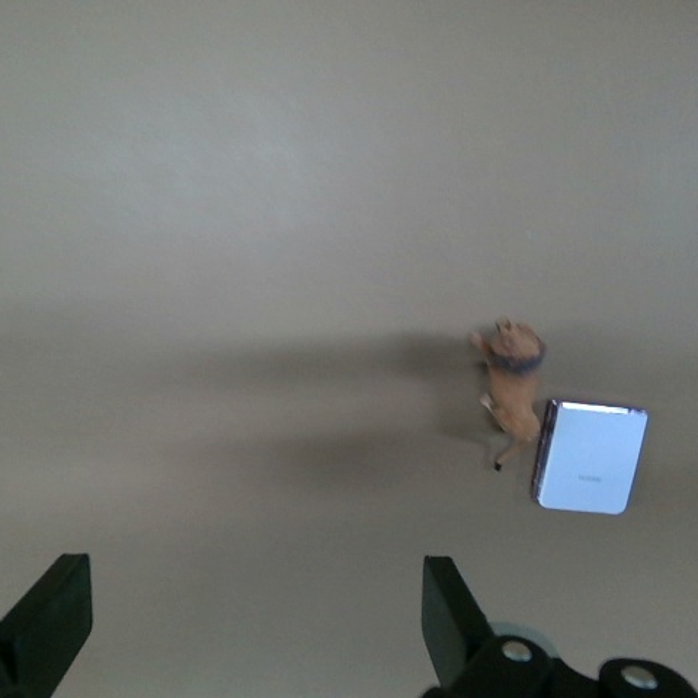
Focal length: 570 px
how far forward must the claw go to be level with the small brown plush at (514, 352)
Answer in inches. Around 8.1 in
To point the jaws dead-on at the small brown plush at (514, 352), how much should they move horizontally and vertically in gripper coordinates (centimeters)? 15.3 cm right, 4.6 cm up
